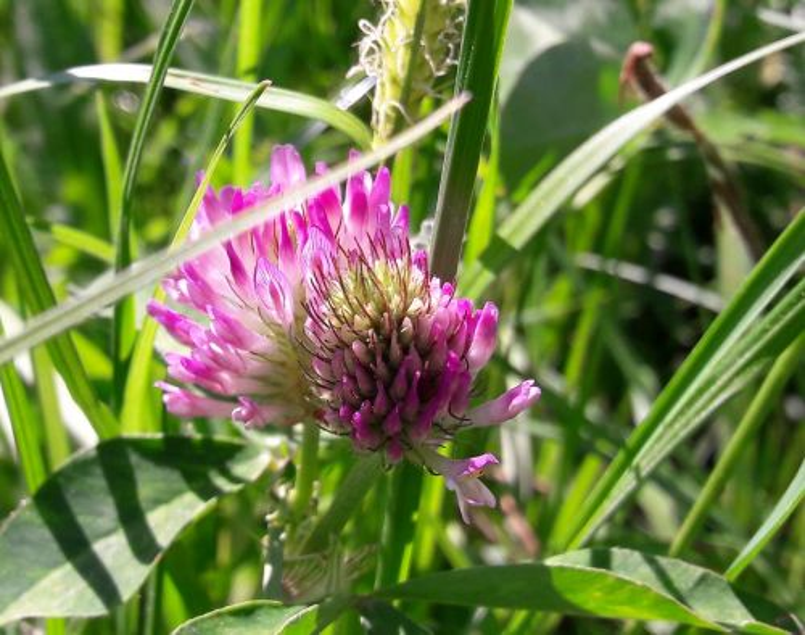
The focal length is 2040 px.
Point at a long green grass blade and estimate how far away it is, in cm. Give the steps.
Pixel: (150, 327)
Edge pixels: (121, 427), (263, 83)
Apparent size = sqrt((263 - 121)^2 + (427 - 83)^2) = 372 px
True size ≈ 3.2 cm
Distance from the camera = focal length * true size / apparent size = 2040 * 3.2 / 372 = 17.5 cm
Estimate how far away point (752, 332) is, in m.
0.173
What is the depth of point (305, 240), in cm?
15.5
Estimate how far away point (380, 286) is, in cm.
15.2
